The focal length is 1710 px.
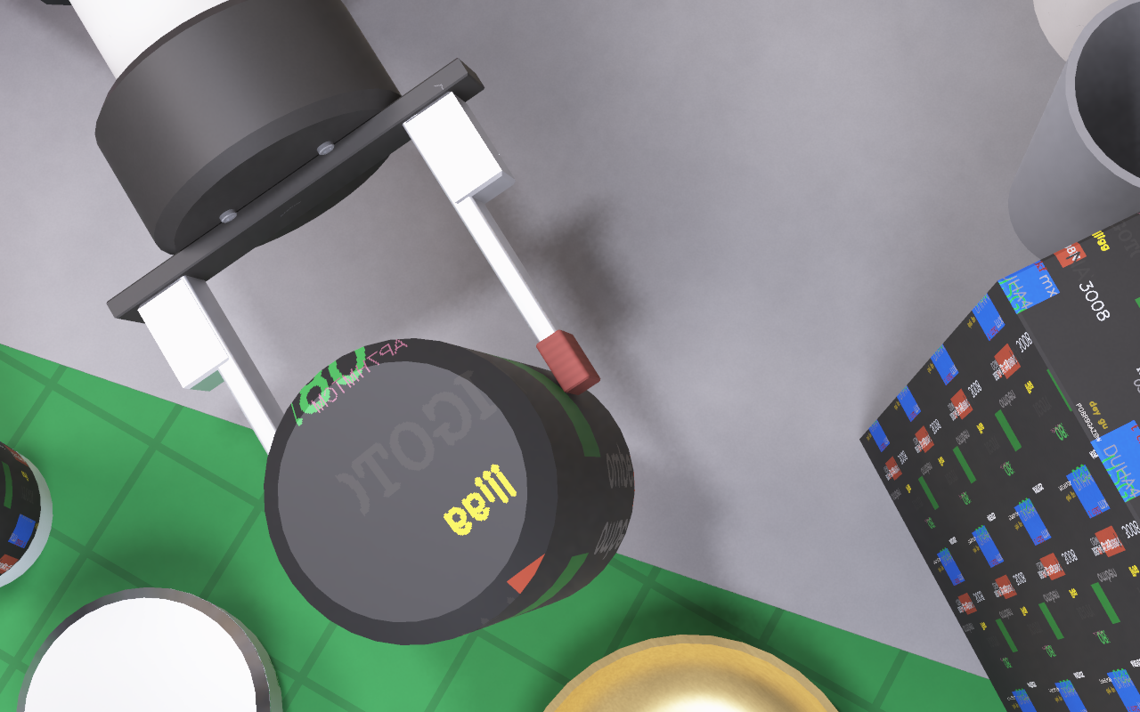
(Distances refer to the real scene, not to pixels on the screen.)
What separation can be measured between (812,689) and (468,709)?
0.121 m

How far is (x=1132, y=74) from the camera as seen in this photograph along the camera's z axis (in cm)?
59.4

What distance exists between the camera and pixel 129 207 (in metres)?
0.647

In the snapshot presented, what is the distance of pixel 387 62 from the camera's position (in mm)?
662

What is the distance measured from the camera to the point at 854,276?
25.27 inches

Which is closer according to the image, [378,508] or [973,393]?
[378,508]

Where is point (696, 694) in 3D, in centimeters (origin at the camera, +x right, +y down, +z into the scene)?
(4.4, 11.8, 59.8)

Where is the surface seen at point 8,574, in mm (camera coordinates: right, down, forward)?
(-198, 77, 604)

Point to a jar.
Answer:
(443, 490)

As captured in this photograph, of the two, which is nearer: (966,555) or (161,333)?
(161,333)

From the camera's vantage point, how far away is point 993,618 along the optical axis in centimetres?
56.6

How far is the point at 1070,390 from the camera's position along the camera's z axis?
42.0 centimetres

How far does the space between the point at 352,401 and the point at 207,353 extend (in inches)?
3.50

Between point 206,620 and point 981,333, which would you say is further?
point 206,620

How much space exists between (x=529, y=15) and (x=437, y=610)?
0.326 m

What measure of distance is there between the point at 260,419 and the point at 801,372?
0.754 feet

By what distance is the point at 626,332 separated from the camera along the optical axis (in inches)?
25.04

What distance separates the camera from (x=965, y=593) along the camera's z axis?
0.584m
